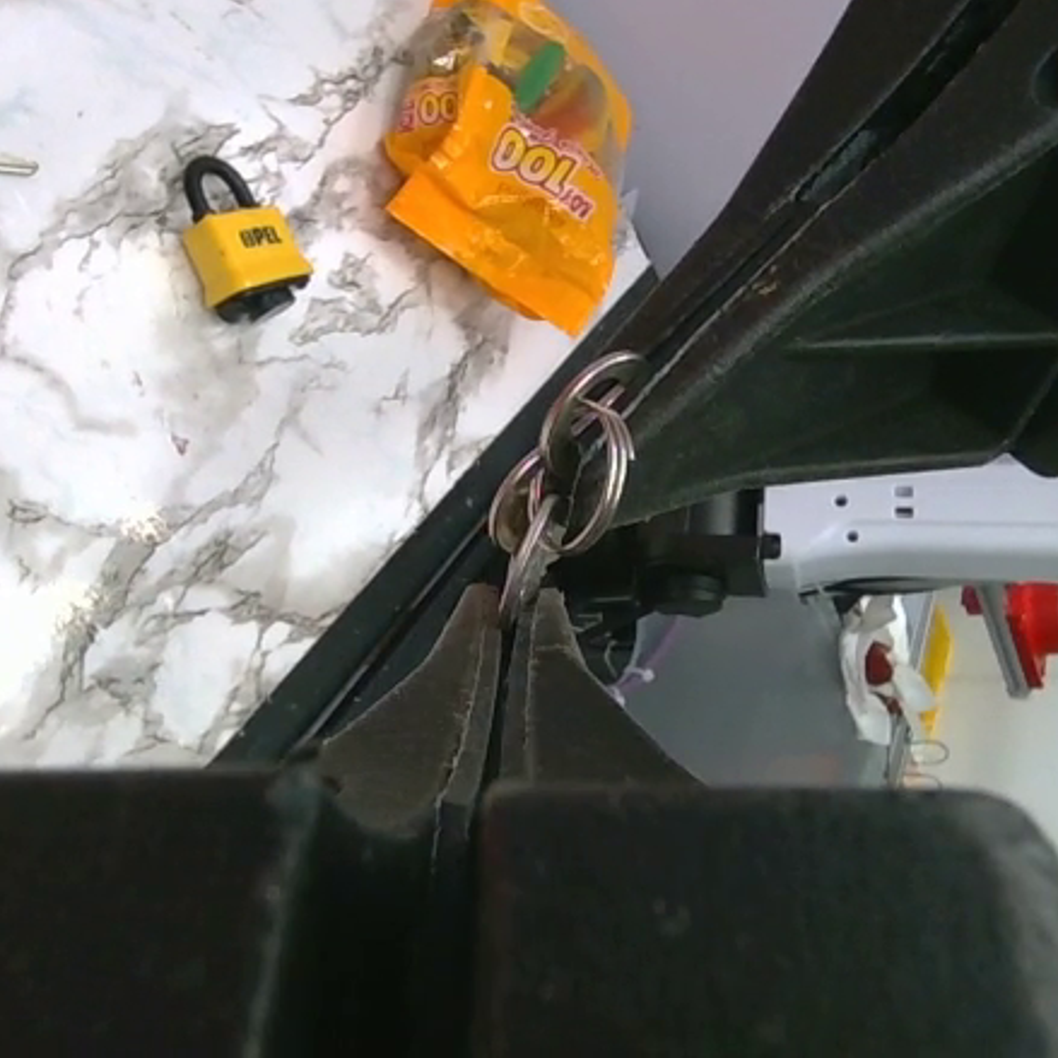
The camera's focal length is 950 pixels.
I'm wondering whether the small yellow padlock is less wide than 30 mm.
No

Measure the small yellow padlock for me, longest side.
72 mm end to end.

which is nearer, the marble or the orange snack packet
The marble, by the look of it.

